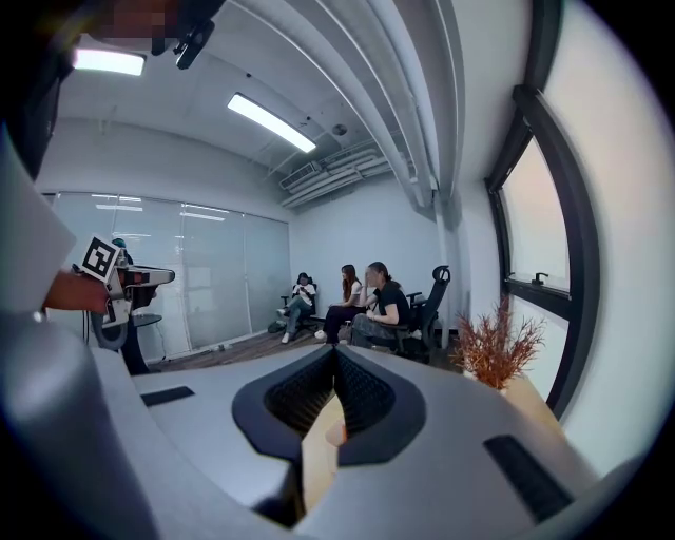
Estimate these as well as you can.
- lens-to-pixel (285, 171) distance: 3.16 m
- lens-to-pixel (265, 288) distance: 3.07 m
- lens-to-pixel (402, 192) distance: 2.43 m
- lens-to-pixel (459, 299) distance: 1.94 m
